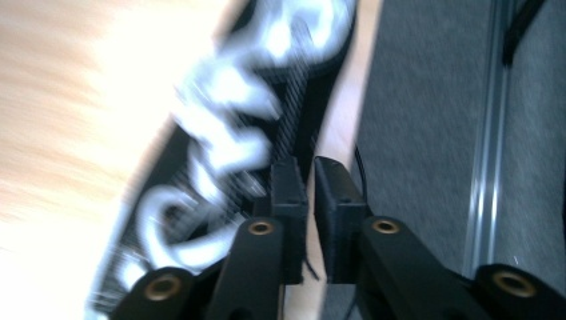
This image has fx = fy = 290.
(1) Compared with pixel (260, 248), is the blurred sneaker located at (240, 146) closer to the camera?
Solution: No.
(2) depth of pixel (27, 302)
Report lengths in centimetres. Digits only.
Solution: 15.6
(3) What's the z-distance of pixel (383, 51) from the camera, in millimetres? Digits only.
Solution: 903
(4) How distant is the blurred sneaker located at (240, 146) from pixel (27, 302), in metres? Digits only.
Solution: 0.143
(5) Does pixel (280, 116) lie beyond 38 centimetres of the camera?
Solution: No.
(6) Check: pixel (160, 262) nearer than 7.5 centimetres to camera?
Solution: No.
